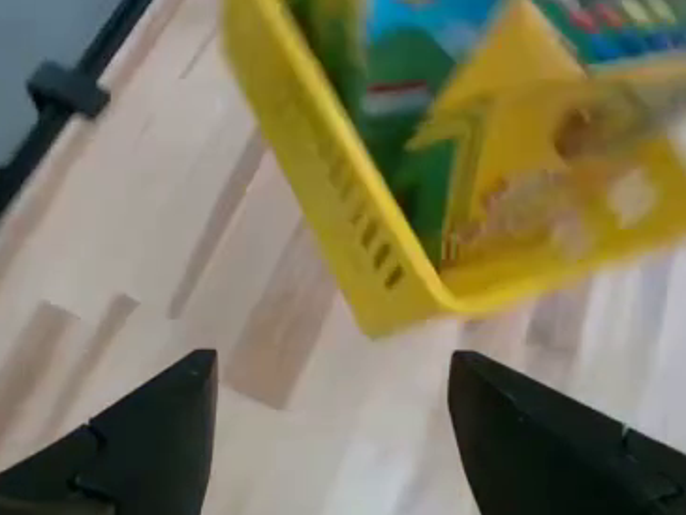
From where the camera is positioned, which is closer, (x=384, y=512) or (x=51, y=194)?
(x=384, y=512)

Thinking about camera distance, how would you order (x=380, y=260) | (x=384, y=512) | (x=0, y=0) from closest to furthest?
(x=380, y=260) < (x=384, y=512) < (x=0, y=0)

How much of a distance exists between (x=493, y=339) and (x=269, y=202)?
0.602 feet

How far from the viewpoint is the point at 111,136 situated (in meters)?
0.443

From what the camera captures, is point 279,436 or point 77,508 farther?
point 279,436

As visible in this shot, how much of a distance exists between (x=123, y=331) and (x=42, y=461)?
35.1 centimetres

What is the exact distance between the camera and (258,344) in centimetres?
40.3

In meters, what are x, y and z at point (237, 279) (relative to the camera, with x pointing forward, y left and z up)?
(0.417, 0.073, -0.015)

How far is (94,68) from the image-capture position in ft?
1.512

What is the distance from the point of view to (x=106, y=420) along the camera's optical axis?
0.073m

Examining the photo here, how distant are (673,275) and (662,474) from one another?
453 mm

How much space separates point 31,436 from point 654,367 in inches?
16.39

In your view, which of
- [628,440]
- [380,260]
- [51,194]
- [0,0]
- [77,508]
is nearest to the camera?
[77,508]

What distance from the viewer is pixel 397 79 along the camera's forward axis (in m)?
0.200

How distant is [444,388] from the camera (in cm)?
41.2

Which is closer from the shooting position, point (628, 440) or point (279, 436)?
point (628, 440)

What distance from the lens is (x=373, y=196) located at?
6.97 inches

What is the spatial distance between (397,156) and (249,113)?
28.1 centimetres

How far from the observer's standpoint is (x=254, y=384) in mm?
393

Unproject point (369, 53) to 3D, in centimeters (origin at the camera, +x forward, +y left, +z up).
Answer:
(19.2, -0.8, 6.3)

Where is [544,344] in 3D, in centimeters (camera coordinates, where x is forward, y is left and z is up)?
(43.4, -13.6, -6.0)

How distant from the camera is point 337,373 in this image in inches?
15.93

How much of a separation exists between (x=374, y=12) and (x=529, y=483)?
0.149 meters
